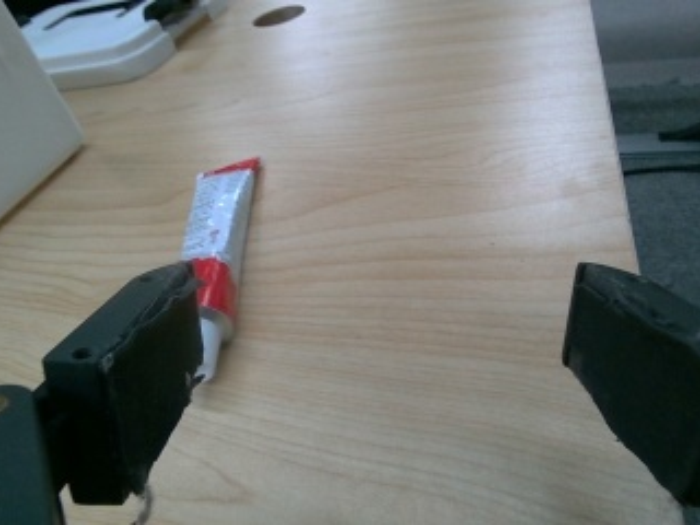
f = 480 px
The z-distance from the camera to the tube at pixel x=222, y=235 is 18.3 centimeters.
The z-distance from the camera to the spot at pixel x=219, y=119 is 29.7 centimeters.
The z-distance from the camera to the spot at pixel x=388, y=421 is 13.2 centimeters.
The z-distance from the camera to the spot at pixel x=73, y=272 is 21.4 centimeters.
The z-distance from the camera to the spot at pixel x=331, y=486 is 12.2 centimeters.
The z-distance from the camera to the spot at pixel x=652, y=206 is 97.5 centimeters.
